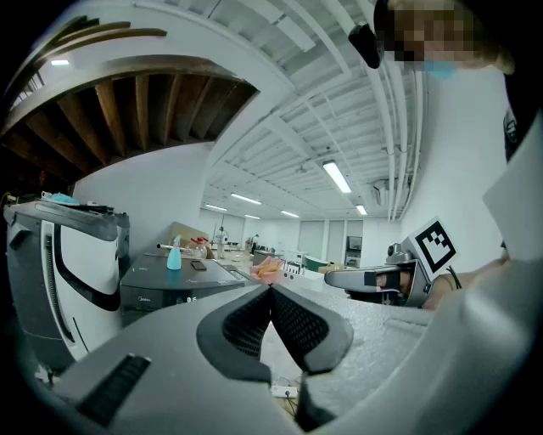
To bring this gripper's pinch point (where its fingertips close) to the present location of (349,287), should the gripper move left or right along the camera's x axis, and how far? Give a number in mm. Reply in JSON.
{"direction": "right", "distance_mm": 93}

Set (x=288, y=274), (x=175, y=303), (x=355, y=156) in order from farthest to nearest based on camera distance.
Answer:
(x=288, y=274), (x=355, y=156), (x=175, y=303)

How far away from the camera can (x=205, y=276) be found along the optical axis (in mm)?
641

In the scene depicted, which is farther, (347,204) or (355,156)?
(347,204)

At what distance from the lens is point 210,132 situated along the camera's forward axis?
1.721 metres

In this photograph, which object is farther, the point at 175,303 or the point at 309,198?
the point at 309,198

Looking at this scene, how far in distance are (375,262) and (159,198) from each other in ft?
21.949

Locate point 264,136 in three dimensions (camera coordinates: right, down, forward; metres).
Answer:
(-0.096, -1.309, 1.851)

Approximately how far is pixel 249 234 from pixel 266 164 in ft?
15.366

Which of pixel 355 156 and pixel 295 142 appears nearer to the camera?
pixel 295 142

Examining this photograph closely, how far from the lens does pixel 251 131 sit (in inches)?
56.63

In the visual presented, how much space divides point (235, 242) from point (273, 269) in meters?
3.854

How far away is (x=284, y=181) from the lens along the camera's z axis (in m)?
3.473

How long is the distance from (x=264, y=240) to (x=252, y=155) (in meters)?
4.735

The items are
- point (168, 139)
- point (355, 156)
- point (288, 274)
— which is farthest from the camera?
point (288, 274)

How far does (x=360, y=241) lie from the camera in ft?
16.025

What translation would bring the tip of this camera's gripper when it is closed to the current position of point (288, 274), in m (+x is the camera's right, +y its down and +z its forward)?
(0.472, 1.507, 3.118)

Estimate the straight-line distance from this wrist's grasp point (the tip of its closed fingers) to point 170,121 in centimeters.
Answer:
186.0

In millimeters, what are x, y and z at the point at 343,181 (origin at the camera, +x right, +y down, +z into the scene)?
(1360, -667, 2130)

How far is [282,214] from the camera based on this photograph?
6.108 meters

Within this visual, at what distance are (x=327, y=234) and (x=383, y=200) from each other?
3083 mm

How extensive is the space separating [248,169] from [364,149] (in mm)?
2524

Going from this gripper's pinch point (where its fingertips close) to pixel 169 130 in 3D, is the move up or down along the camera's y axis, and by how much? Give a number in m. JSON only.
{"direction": "up", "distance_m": 1.147}

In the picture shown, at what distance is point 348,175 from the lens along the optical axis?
253.5cm

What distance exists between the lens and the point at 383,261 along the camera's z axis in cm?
387.8

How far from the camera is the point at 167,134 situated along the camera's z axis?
1171mm

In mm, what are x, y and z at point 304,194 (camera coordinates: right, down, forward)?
(1123, -761, 4079)
